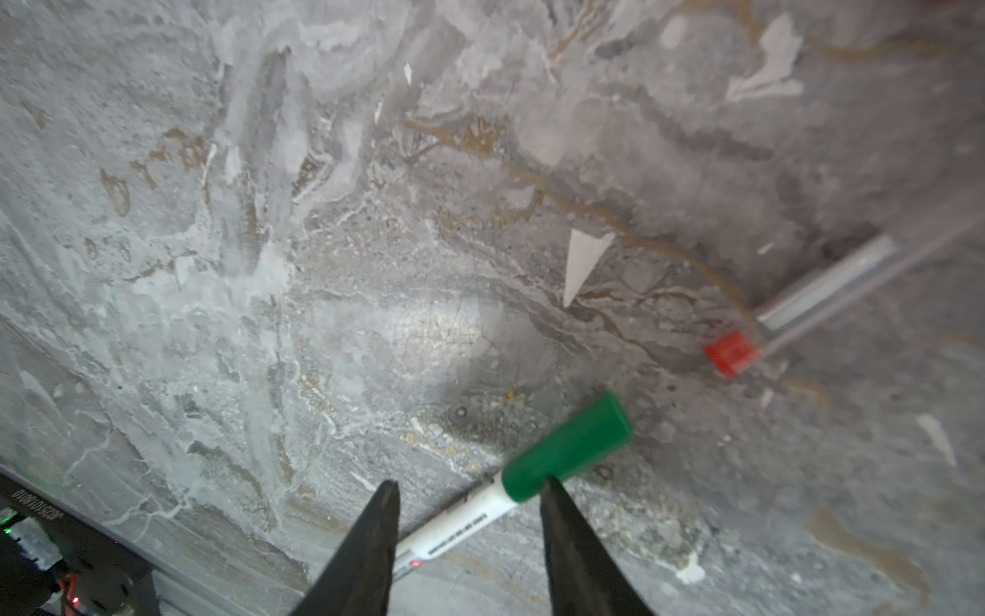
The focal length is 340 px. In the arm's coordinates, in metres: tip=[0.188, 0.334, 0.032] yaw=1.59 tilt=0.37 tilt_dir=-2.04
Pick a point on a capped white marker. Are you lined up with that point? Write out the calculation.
Capped white marker: at (463, 520)
Spot straight below the gripper: (483, 451)
Gap right in the image ≈ -0.004 m
Gap up in the image ≈ -0.023 m
Image right, in the arm's axes = (cos(yaw), sin(yaw)) = (cos(1.59), sin(1.59)) = (-0.019, 1.000)
Image up, in the arm's axes = (-sin(yaw), cos(yaw)) = (-1.000, -0.019)
Move = gap right · image right + gap up · image up = -0.004 · (-0.019, 1.000) + (-0.023) · (-1.000, -0.019) = (0.023, -0.004) m
Goal = tip + move = (0.188, 0.334) + (0.023, -0.004) = (0.211, 0.330) m
Distance to move = √(0.023² + (-0.004)²) = 0.023 m
Lined up (within 0.02 m)? 0.023 ≥ 0.02, so no
